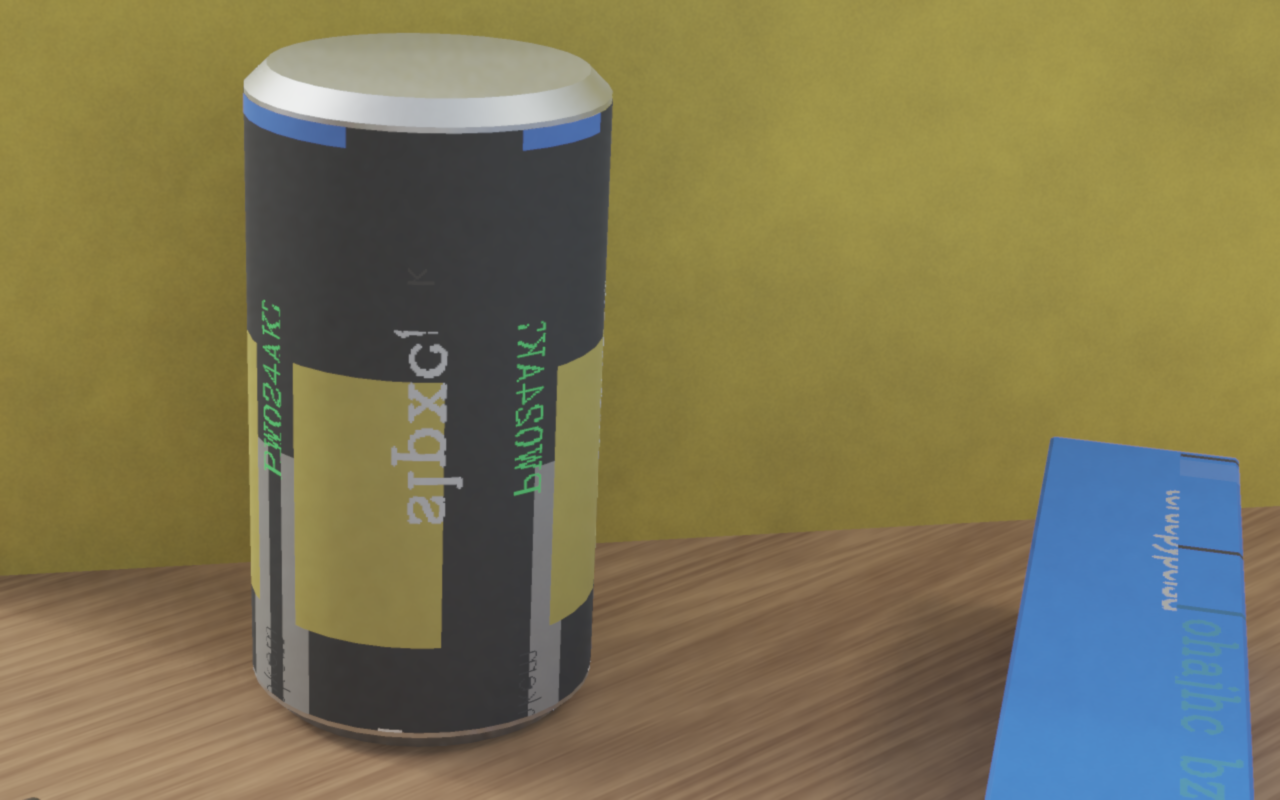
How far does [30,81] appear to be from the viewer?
17.63 inches

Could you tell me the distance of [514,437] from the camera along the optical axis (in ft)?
1.309

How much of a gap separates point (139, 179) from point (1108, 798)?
238 millimetres

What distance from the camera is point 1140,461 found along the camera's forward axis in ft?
1.509

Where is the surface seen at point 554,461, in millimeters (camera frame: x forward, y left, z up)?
(407, 15, -11)

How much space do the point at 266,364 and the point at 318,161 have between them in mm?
43

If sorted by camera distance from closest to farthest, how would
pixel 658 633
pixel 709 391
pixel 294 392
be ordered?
pixel 294 392 < pixel 658 633 < pixel 709 391

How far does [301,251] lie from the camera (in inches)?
15.29

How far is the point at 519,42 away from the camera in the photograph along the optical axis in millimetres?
427

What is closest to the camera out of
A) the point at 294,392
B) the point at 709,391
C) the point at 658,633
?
the point at 294,392

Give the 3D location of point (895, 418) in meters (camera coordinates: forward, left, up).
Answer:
(0.518, -0.059, -0.004)

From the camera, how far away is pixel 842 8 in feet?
1.580

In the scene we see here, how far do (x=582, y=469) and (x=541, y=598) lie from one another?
0.025m

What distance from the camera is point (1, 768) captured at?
40.4 cm

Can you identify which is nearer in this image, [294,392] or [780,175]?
[294,392]

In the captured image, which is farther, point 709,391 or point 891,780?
point 709,391

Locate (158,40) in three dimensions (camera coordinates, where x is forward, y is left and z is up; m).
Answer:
(0.451, 0.096, 0.072)

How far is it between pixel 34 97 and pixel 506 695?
0.502 ft

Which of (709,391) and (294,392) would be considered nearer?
(294,392)

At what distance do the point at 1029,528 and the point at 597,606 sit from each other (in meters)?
0.114

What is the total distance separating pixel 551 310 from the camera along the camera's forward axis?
396 mm

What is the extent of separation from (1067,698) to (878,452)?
0.545 ft

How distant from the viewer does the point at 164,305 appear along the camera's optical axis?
0.469 metres
